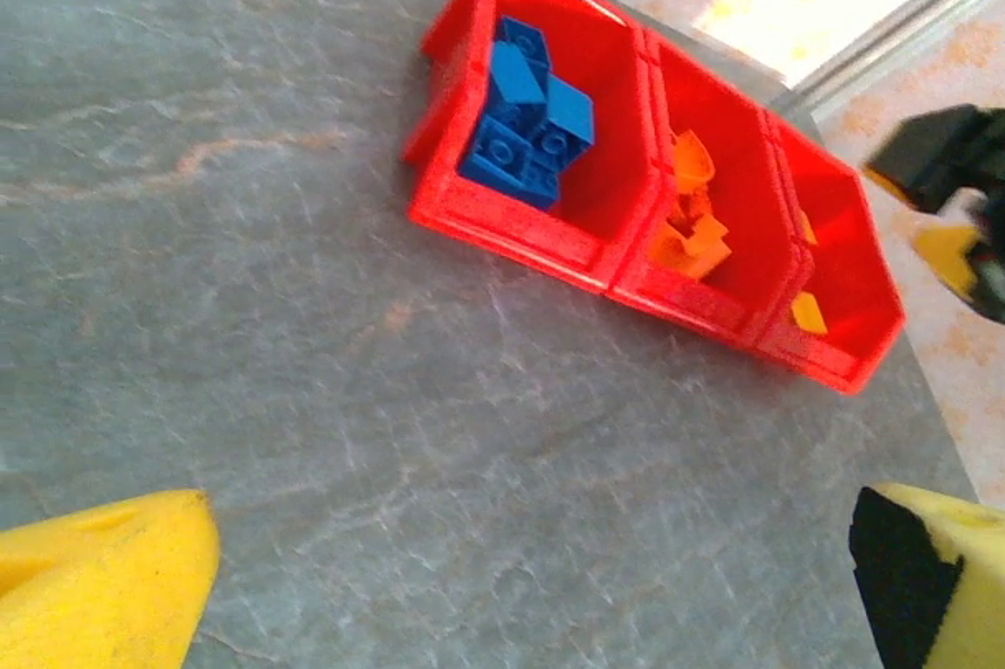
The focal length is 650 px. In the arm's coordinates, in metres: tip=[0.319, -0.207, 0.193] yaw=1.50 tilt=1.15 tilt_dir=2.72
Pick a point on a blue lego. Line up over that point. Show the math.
Blue lego: pixel (498, 162)
Where the gripper would land: (211, 624)
Error right in the picture ~ 0.077 m
Error up in the picture ~ 0.214 m
Picture right, in the arm's axes = (cos(yaw), sin(yaw)) = (cos(1.50), sin(1.50)) = (0.071, 0.997)
Picture up, in the arm's axes = (-sin(yaw), cos(yaw)) = (-0.997, 0.071)
Move = error right * picture right + error up * picture up = 0.077 * (0.071, 0.997) + 0.214 * (-0.997, 0.071) = (-0.208, 0.092) m
Target = tip + move = (0.319, -0.207) + (-0.208, 0.092) = (0.111, -0.115) m
Distance to move = sqrt((-0.208)**2 + 0.092**2) = 0.227 m
Lined up to begin with (within 0.02 m)? 0.227 >= 0.02, so no
